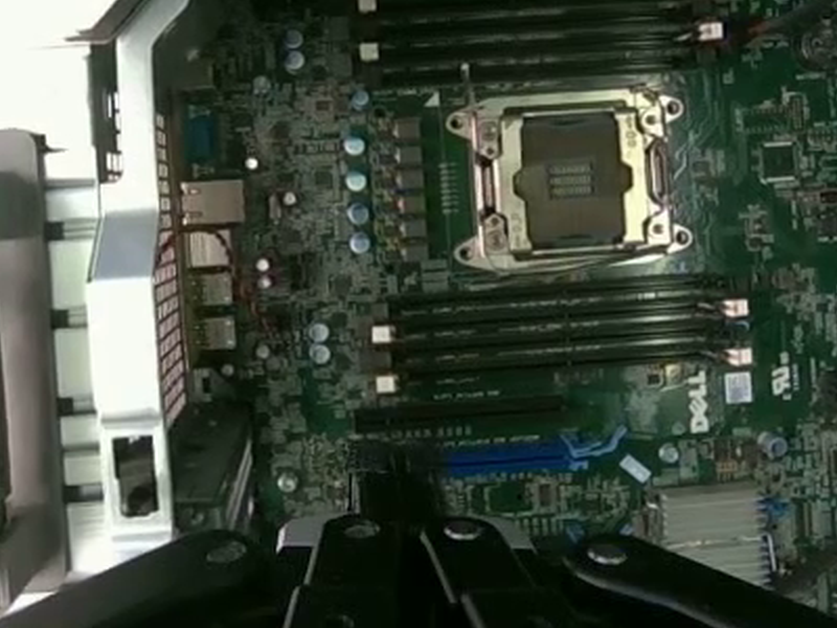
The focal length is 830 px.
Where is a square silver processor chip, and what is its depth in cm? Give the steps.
Position in the image: (568, 164)
Edges: (474, 188), (666, 173)
Apparent span = √((666 - 474)² + (188 - 173)²) = 193 px
Actual span ≈ 8.3 cm
Depth = focal length × actual span / apparent span = 830 × 8.3 / 193 = 35.7 cm
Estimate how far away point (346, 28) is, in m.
0.352
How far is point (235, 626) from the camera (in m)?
0.095
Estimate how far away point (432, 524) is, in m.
0.112
